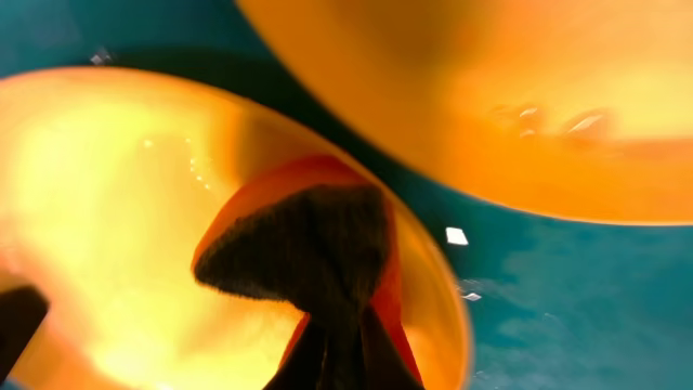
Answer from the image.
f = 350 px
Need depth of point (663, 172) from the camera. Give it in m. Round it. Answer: around 0.10m
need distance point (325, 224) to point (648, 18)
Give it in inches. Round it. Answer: around 3in
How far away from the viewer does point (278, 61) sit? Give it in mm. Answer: around 96mm
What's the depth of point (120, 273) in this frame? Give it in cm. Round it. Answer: around 14cm
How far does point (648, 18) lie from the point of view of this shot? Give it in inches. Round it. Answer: around 3in
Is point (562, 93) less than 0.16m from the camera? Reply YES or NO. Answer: YES
